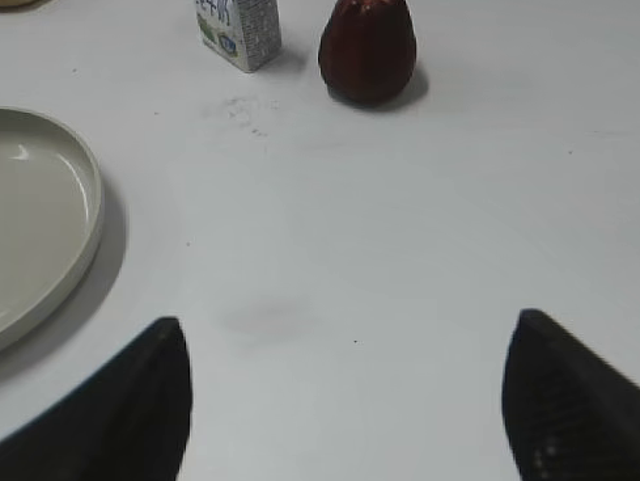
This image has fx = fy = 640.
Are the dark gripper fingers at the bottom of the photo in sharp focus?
They look blurry, with soft edges.

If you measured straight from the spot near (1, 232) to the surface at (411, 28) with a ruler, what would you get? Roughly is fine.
Approximately 12 in

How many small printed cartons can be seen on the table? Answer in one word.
One

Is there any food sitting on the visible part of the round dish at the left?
No, the visible part of the dish is empty.

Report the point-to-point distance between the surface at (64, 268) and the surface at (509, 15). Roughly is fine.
Approximately 16 in

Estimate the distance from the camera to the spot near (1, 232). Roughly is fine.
Approximately 17 in

